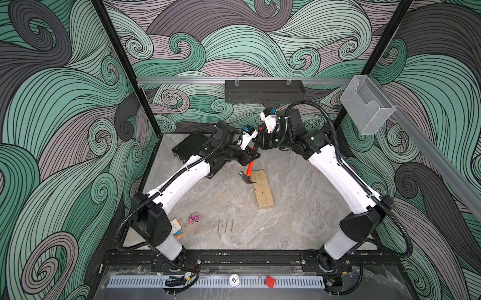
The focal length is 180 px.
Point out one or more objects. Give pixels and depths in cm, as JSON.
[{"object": "wooden block with nails", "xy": [264, 198], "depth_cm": 89.1}, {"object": "red cube", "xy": [270, 282], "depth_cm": 69.0}, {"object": "white slotted cable duct", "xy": [113, 282], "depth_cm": 71.1}, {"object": "black base rail", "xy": [133, 261], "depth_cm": 76.4}]
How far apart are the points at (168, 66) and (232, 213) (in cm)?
81.5
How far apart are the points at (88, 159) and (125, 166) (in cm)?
23.8
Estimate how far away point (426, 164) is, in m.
0.657
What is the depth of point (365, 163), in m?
0.959
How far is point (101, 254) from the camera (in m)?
0.755
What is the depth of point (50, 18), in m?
0.549
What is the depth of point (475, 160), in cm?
52.0
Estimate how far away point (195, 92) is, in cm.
105.4
